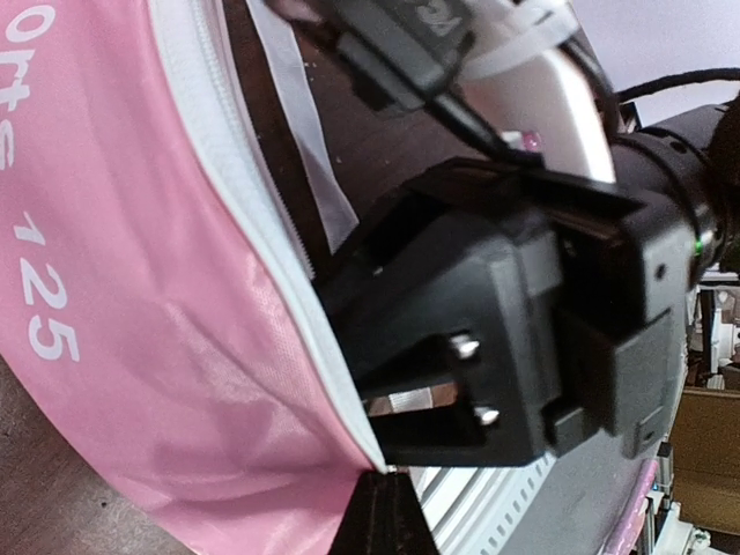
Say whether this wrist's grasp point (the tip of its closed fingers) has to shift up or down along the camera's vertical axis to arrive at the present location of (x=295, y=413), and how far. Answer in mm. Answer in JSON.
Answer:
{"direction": "up", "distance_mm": 23}

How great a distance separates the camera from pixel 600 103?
69mm

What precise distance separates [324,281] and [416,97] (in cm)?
5.8

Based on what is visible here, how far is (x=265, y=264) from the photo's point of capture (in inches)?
2.92

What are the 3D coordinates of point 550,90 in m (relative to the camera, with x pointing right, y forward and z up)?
(0.035, 0.068, 0.041)

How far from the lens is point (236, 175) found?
6.9 centimetres

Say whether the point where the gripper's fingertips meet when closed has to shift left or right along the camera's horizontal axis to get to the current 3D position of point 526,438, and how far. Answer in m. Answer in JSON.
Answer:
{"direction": "right", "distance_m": 0.034}

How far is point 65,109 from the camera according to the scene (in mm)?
82

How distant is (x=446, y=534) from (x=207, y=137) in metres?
0.25

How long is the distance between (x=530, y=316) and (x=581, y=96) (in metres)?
0.05

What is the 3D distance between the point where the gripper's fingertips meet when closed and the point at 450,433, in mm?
23

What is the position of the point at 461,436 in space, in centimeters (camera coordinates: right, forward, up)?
(2.1, 9.3, -3.7)

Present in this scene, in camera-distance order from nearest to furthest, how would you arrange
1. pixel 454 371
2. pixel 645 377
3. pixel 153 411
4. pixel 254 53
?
pixel 645 377 < pixel 454 371 < pixel 153 411 < pixel 254 53

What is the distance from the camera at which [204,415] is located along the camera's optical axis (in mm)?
106

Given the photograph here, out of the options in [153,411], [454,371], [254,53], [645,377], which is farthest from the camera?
[254,53]

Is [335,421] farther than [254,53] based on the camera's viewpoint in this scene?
No

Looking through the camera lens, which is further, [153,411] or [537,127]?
[153,411]

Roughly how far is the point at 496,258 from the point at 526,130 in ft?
0.12

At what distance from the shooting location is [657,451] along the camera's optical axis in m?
0.53

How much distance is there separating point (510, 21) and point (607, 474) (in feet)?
1.56

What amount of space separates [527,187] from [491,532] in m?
0.25

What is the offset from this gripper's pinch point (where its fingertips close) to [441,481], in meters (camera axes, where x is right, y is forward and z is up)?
(0.035, 0.115, -0.060)

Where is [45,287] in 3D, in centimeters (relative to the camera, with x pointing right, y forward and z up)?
(-10.1, 8.8, 0.1)

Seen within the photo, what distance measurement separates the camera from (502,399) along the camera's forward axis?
0.08 metres

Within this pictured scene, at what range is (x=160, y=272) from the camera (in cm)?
9.5

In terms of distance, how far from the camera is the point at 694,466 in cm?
170.8
